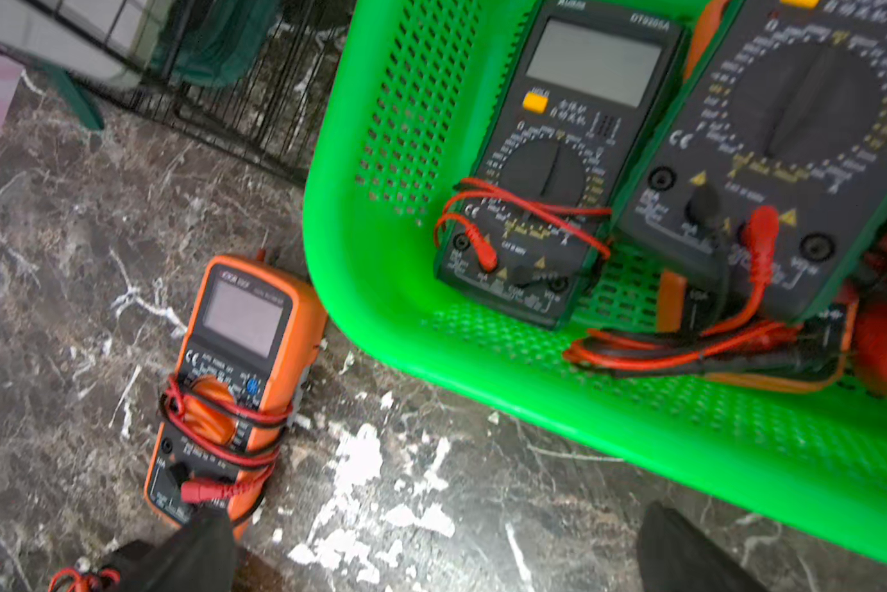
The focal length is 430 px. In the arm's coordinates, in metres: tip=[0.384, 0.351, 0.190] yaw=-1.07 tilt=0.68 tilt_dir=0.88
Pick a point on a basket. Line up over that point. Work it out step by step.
Basket: at (829, 459)
Where the gripper would land: (518, 425)
Error right in the image ≈ 0.121 m
Error up in the image ≈ 0.004 m
Image right, in the arm's axes = (cos(yaw), sin(yaw)) = (cos(-1.07), sin(-1.07)) = (0.480, -0.877)
Image up, in the arm's axes = (-sin(yaw), cos(yaw)) = (0.877, 0.480)
Move = error right * image right + error up * image up = 0.121 * (0.480, -0.877) + 0.004 * (0.877, 0.480) = (0.062, -0.104) m
New position = tip + move = (0.384, 0.351) + (0.062, -0.104) = (0.446, 0.247) m
Distance to move = sqrt(0.062^2 + (-0.104)^2) = 0.121 m
Lined up to begin with (within 0.02 m)? 0.121 >= 0.02, so no
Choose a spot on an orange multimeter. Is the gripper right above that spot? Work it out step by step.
Orange multimeter: at (256, 328)
Where the gripper would land: (518, 425)
Error right in the image ≈ -0.158 m
Error up in the image ≈ 0.053 m
Image right, in the arm's axes = (cos(yaw), sin(yaw)) = (cos(-1.07), sin(-1.07)) = (0.480, -0.877)
Image up, in the arm's axes = (-sin(yaw), cos(yaw)) = (0.877, 0.480)
Move = error right * image right + error up * image up = -0.158 * (0.480, -0.877) + 0.053 * (0.877, 0.480) = (-0.029, 0.164) m
New position = tip + move = (0.384, 0.351) + (-0.029, 0.164) = (0.355, 0.515) m
Distance to move = sqrt((-0.029)^2 + 0.164^2) = 0.167 m
Lined up (within 0.02 m)? 0.167 >= 0.02, so no
